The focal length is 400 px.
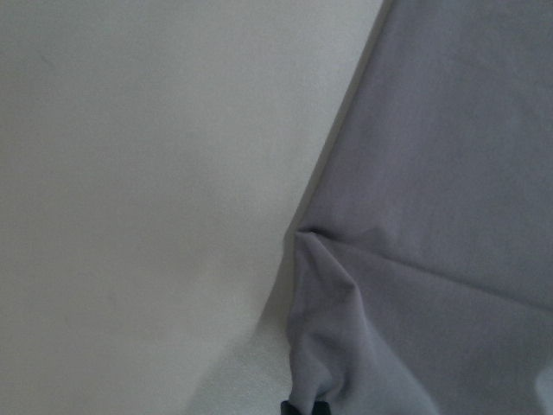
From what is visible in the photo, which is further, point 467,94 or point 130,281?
point 467,94

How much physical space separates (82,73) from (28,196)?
0.06 metres

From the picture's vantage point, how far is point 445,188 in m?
0.21

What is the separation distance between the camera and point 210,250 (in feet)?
0.62

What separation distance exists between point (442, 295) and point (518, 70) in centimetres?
12.9

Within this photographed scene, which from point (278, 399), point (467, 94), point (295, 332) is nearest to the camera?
point (295, 332)

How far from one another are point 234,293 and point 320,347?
0.05 meters

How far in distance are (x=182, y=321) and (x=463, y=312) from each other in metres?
0.14

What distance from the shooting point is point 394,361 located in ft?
0.61

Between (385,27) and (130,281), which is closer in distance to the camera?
(130,281)

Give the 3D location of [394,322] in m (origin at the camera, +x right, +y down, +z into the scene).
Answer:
(0.057, 0.054, 0.194)

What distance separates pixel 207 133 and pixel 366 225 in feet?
0.29

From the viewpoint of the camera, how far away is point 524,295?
0.21m

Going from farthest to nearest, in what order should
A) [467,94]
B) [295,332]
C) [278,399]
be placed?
[467,94]
[278,399]
[295,332]

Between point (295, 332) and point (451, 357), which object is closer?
point (295, 332)

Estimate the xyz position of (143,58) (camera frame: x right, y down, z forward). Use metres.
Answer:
(-0.062, -0.070, 0.187)

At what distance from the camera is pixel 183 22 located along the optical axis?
0.19 metres

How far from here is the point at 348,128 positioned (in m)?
0.20

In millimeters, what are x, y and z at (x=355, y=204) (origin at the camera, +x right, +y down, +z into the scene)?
(39, -3, 199)

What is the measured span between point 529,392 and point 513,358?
1.8cm

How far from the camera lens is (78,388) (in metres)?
0.18

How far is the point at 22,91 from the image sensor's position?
0.18 meters

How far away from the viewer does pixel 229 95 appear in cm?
19.3
